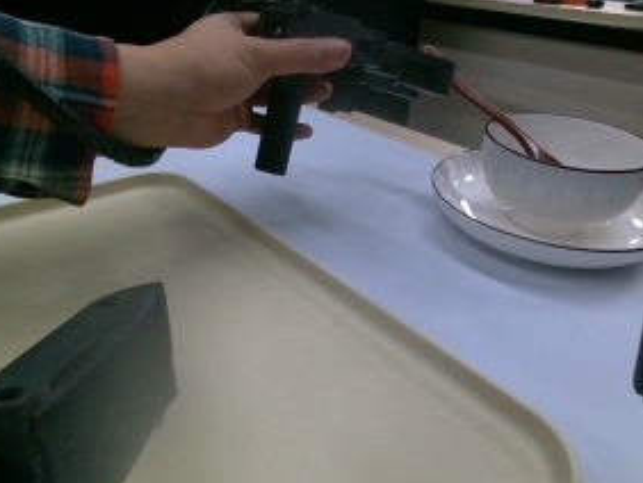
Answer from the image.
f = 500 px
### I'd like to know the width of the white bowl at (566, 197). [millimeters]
104 mm

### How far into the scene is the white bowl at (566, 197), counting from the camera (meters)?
0.309 m

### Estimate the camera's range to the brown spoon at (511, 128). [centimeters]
37.2 cm

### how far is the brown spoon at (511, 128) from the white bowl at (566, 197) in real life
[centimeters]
8.9 cm

